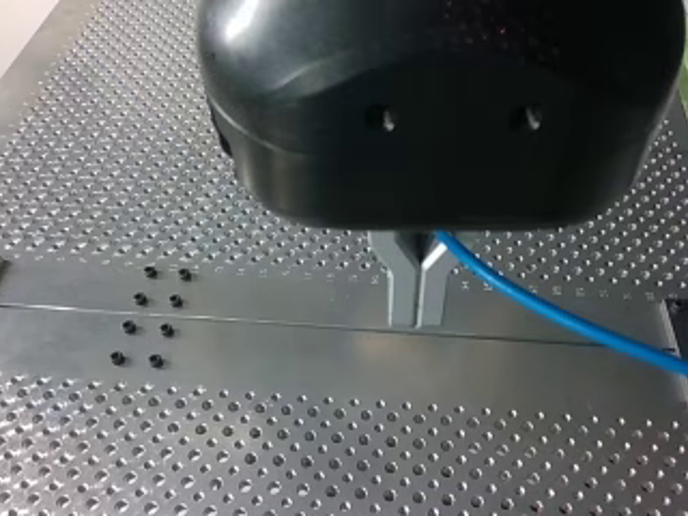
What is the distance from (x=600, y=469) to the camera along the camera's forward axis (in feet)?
1.50

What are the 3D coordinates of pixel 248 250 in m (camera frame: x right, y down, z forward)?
(-0.087, -0.007, 0.600)

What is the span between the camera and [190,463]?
0.46m

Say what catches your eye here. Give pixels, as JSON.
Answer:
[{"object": "blue cable", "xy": [596, 330]}]

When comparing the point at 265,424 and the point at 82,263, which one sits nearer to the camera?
the point at 265,424

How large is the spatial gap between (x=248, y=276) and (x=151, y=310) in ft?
0.28

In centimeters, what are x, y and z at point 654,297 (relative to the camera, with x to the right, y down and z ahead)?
(27.0, 3.5, 56.0)

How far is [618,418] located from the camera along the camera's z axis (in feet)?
1.58

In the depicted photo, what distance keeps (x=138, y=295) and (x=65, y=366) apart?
8.2 centimetres

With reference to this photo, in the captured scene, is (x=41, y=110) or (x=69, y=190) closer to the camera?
(x=69, y=190)

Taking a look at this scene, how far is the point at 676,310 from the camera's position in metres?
0.54

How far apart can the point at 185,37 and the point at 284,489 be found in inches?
24.15

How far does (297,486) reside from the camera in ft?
1.48

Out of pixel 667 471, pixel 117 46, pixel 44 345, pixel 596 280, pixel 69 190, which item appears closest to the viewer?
pixel 667 471

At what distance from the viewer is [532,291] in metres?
0.57

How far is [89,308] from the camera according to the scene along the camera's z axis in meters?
0.56

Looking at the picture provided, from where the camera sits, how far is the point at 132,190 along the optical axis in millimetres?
656

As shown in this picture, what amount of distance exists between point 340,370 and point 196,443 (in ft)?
0.39
